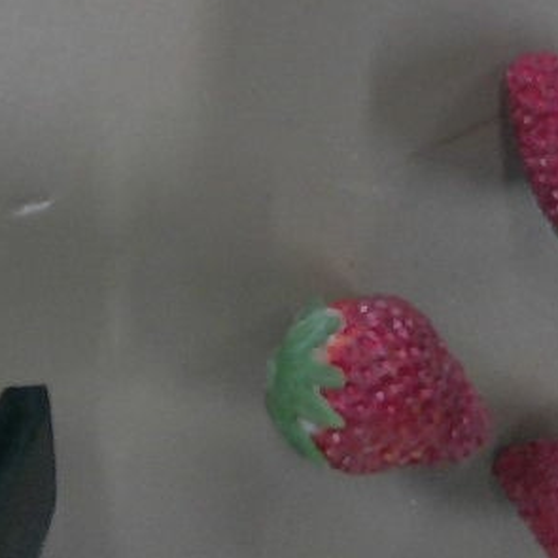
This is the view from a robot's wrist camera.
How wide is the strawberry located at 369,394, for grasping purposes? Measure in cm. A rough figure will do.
3
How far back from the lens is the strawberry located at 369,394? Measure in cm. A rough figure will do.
15
